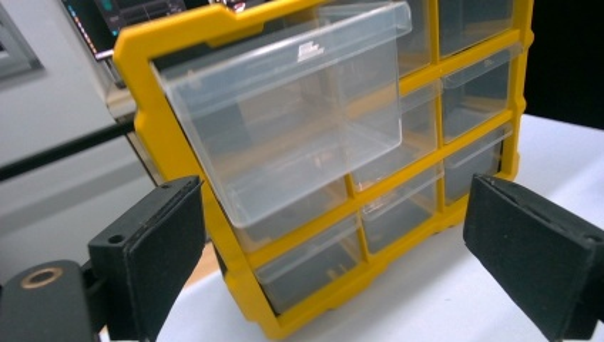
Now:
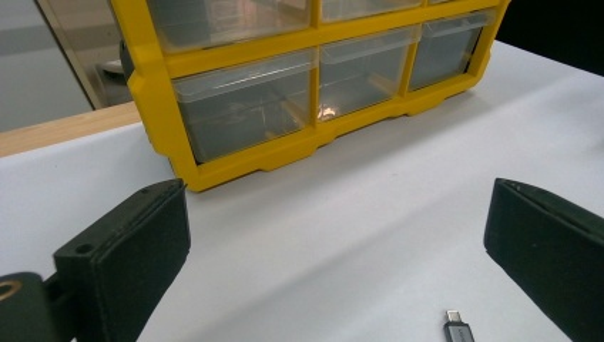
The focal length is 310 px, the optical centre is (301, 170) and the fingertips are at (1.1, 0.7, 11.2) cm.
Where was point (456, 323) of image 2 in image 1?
out of view
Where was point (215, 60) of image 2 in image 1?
[283, 246]
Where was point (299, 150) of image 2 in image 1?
[359, 285]
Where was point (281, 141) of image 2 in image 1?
[342, 280]
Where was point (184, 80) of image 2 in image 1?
[262, 268]
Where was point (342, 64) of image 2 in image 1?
[380, 217]
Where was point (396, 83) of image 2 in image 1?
[434, 202]
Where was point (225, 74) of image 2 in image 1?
[292, 253]
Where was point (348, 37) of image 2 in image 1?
[380, 196]
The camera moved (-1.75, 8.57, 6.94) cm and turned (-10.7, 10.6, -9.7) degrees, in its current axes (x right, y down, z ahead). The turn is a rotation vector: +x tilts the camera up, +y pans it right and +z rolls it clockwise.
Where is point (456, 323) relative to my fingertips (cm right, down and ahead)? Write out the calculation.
Match in image 1: out of view, so can't triangulate
Depth by eye ≈ 18.9 cm
Right of the camera ≈ 9.6 cm
Down from the camera ≈ 9.5 cm
Offset = (right, down, depth) − fingertips = (9.6, 9.5, 18.9) − (1.1, 0.7, 11.2) = (8.5, 8.8, 7.7) cm
Between the fingers? no
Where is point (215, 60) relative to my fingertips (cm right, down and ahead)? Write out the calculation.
Match in image 1: (283, 246)
Lens distortion: small
Corrected for the turn = (283, 246) rotated by (10.7, -10.6, 9.7) degrees = (218, 179)
Shift in y = 179 − 60 = 119 px
Pixels from centre = 179 − 170 = 9 px
Depth = (focal length × move down − pixels from centre × move ahead) / shift = (310 × 8.57 − 9 × 6.94) / 119 = (2656.7 − 62.46) / 119 = 2594.24 / 119 = 21.8 cm
Right of the camera = (x − centre x) × depth / focal length = (215 − 301) × 21.8 / 310 = -6.0 cm
Down from the camera = (y − centre y) × depth / focal length = (60 − 170) × 21.8 / 310 = -7.7 cm
Offset = (right, down, depth) − fingertips = (-6.0, -7.7, 21.8) − (1.1, 0.7, 11.2) = (-7.1, -8.4, 10.6) cm
Between the fingers? no
